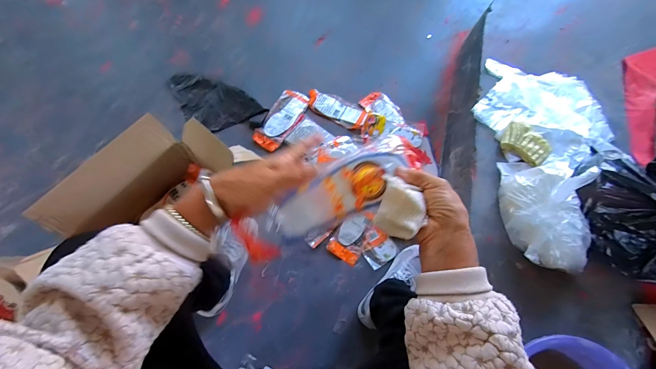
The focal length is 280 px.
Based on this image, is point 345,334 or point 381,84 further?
point 381,84

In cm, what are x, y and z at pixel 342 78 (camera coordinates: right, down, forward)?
(5.3, -37.7, 99.5)

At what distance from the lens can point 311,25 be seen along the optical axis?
100.2 centimetres

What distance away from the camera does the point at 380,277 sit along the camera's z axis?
0.741 metres

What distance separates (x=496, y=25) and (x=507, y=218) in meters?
0.619

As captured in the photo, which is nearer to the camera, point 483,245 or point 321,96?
point 483,245

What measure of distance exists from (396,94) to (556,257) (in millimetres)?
666

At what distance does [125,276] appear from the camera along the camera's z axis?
0.757 feet

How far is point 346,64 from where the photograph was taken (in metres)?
1.003

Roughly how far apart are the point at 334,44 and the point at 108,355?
3.366 feet

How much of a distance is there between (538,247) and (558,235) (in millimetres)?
44

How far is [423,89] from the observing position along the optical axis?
1.005 meters

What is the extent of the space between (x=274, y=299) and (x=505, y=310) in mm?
571

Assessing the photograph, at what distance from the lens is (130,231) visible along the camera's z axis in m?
0.258

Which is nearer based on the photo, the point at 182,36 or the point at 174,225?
the point at 174,225

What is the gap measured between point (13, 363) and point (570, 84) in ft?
3.794

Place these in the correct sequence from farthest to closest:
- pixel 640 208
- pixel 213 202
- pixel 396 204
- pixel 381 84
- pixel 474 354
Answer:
pixel 381 84, pixel 640 208, pixel 396 204, pixel 213 202, pixel 474 354

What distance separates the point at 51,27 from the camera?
95.2cm

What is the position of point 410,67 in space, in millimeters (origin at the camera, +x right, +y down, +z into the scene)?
(302, -429, 1026)

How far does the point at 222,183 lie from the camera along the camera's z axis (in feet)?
0.930

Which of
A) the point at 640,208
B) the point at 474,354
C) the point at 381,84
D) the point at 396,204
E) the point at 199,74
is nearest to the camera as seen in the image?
the point at 474,354

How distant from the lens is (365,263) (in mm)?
759

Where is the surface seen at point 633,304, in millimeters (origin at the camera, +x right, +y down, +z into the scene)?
(663, 260, 610)
